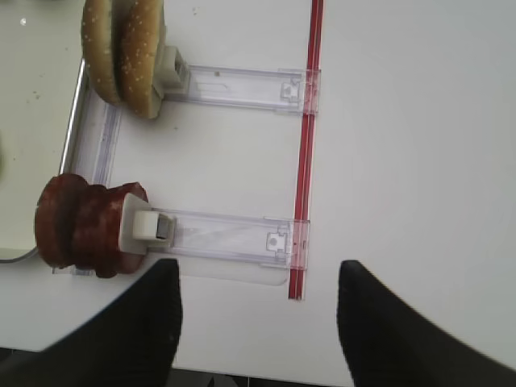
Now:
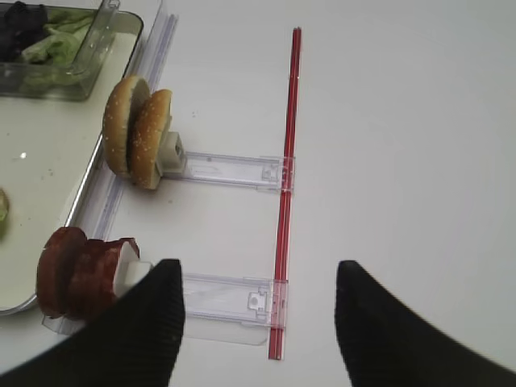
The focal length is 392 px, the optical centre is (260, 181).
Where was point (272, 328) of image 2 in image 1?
[293, 269]
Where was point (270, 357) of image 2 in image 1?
[290, 297]
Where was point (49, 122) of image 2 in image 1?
[25, 29]
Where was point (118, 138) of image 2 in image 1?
[103, 65]
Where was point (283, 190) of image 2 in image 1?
[305, 113]
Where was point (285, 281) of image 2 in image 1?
[307, 221]
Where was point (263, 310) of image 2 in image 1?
[282, 252]
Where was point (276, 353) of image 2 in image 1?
[296, 293]
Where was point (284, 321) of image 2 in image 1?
[305, 262]
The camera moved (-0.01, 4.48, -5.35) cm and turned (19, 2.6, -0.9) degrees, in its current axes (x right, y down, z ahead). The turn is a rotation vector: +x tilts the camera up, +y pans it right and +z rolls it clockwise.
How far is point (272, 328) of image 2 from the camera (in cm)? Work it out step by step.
In image 1: (293, 269)
Lens distortion: small
With the camera's turn undone = (293, 269) rotated by (-19, -2.6, 0.9) degrees = (276, 423)
Parallax in y = 423 − 328 = 95 px
Pixels from centre = 423 − 181 = 242 px
Depth = (focal length × move down − pixels from centre × move ahead) / parallax = (392 × 4.48 − 242 × (-5.35)) / 95 = (1756.16 − (-1294.7)) / 95 = 3050.86 / 95 = 32.1 cm
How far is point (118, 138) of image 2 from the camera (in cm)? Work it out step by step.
In image 1: (103, 65)
Lens distortion: small
With the camera's turn undone = (103, 65) rotated by (-19, -2.6, 0.9) degrees = (90, 195)
Parallax in y = 195 − 138 = 57 px
Pixels from centre = 195 − 181 = 14 px
Depth = (focal length × move down − pixels from centre × move ahead) / parallax = (392 × 4.48 − 14 × (-5.35)) / 57 = (1756.16 − (-74.9)) / 57 = 1831.06 / 57 = 32.1 cm
